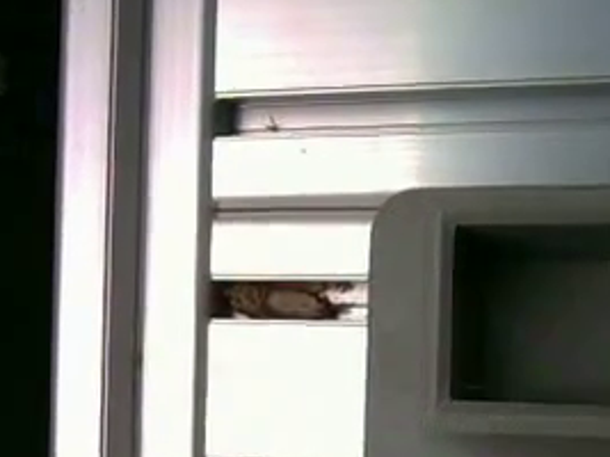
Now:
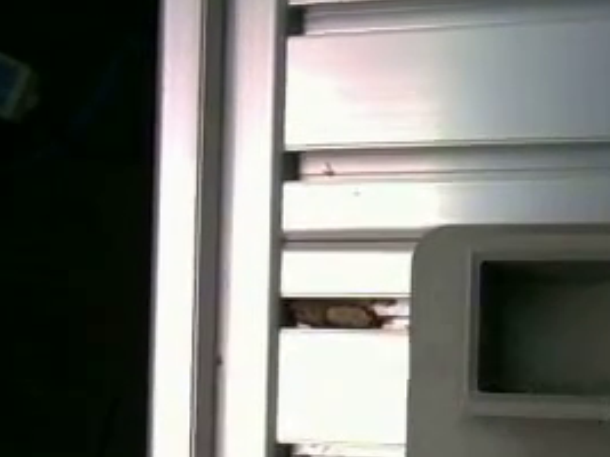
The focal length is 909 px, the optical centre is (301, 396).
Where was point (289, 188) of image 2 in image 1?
[220, 145]
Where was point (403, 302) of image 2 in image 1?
[361, 287]
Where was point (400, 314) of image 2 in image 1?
[358, 301]
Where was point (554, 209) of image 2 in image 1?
[549, 169]
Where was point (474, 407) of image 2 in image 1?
[448, 420]
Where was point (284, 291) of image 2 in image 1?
[215, 272]
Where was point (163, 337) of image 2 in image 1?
[67, 328]
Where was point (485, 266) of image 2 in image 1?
[462, 238]
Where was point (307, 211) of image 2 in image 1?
[242, 173]
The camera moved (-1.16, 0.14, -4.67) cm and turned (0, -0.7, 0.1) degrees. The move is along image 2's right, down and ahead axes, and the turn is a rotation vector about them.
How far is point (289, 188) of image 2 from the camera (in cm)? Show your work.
Match in image 1: (220, 145)
Lens distortion: small
With the camera's turn undone = (220, 145) rotated by (0, 0.7, -0.1) degrees = (231, 145)
Parallax in x = 231 - 289 = -58 px
Pixels from centre = 231 - 301 = -70 px
Depth = (focal length · move right - pixels from centre · move ahead) / parallax = (909 · (-1.16) - (-70) · (-4.67)) / (-58) = (-1054.44 - 326.9) / (-58) = -1381.34 / (-58) = 23.8 cm
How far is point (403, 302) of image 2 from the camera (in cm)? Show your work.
Match in image 1: (361, 287)
Lens distortion: small
With the camera's turn undone = (361, 287) rotated by (0, 0.7, -0.1) degrees = (372, 287)
Parallax in x = 372 - 403 = -31 px
Pixels from centre = 372 - 301 = 71 px
Depth = (focal length · move right - pixels from centre · move ahead) / parallax = (909 · (-1.16) - 71 · (-4.67)) / (-31) = (-1054.44 - (-331.57)) / (-31) = -722.87 / (-31) = 23.3 cm
